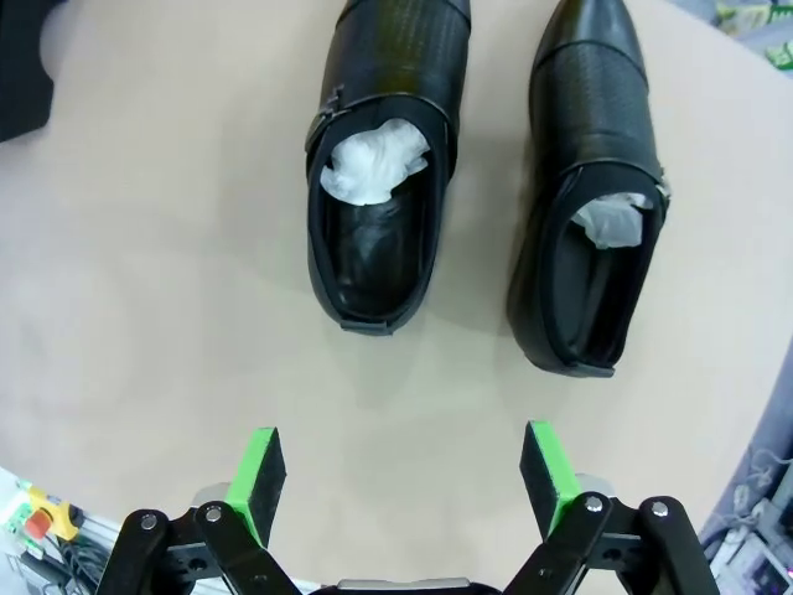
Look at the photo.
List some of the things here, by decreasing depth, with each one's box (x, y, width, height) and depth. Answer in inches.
- white cable: [714, 449, 79, 79], 56.4 in
- yellow tool: [26, 486, 52, 54], 19.2 in
- black leather shoe: [306, 0, 165, 335], 9.6 in
- white crumpled paper: [321, 119, 109, 87], 9.5 in
- black leather shoe: [508, 0, 161, 377], 9.4 in
- white crumpled paper: [572, 193, 80, 56], 9.3 in
- black plastic part: [249, 429, 37, 118], 4.5 in

